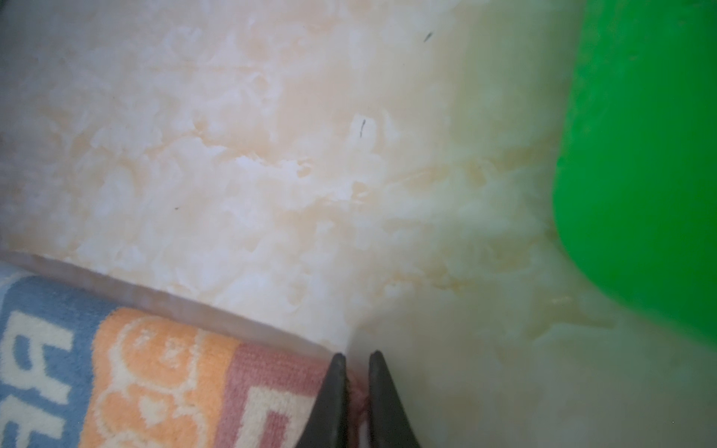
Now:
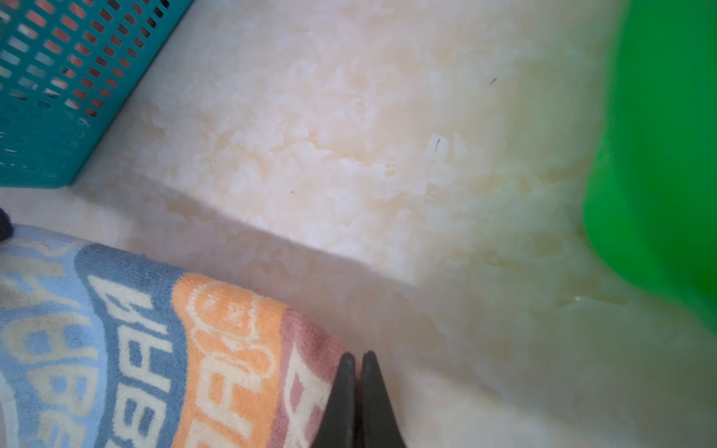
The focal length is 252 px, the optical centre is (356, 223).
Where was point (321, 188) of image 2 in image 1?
[215, 200]
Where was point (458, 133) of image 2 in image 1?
[388, 110]
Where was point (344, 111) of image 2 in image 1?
[240, 91]
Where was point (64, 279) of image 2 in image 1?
out of view
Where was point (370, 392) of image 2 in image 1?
on the gripper
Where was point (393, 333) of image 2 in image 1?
hidden
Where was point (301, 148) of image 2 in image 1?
[186, 146]
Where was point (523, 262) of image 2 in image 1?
[481, 281]
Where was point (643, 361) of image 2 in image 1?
[641, 404]
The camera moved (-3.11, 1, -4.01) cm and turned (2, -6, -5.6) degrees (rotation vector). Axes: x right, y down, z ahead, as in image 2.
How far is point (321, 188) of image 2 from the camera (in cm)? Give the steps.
In image 1: (215, 200)
Lens distortion: small
Corrected for the turn = (215, 200) rotated by (-2, 6, 5.6) degrees = (250, 198)
Parallax in x = 250 − 321 = -71 px
Pixels from centre = 250 − 356 = -106 px
Depth = (focal length × move right − pixels from centre × move ahead) ÷ parallax = (252 × (-3.11) − (-106) × (-4.01)) ÷ (-71) = (-783.72 − 425.06) ÷ (-71) = -1208.78 ÷ (-71) = 17.0 cm
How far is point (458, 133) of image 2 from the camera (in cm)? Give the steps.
In image 1: (388, 110)
Lens distortion: small, but non-square pixels can throw off triangulation
Estimated depth ≈ 15.1 cm
